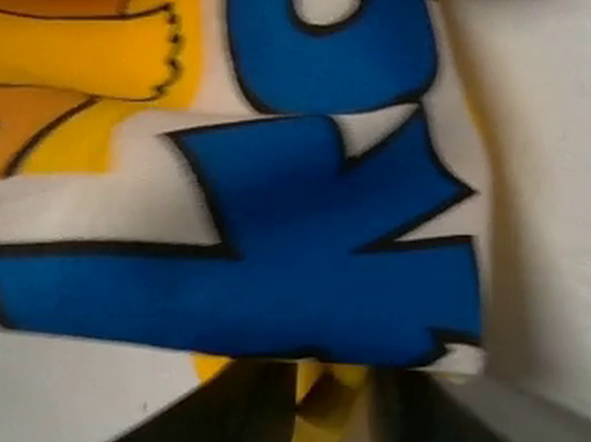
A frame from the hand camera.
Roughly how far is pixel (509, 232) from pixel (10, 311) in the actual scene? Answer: ~8.4 cm
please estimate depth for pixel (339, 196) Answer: ~11.4 cm
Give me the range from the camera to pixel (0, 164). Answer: ~12.3 cm
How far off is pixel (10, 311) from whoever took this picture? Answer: ~11.1 cm
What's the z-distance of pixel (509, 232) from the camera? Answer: ~13.3 cm
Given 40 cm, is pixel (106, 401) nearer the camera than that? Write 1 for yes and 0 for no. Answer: 1
